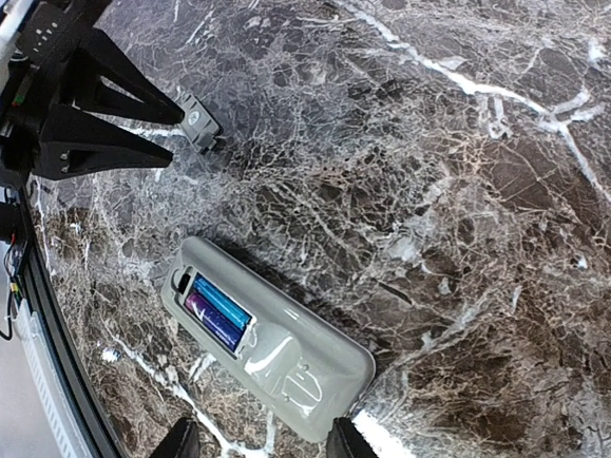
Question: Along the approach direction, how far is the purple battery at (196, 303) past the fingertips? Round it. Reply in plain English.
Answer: 10 centimeters or so.

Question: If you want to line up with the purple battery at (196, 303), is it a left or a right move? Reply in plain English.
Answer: Left!

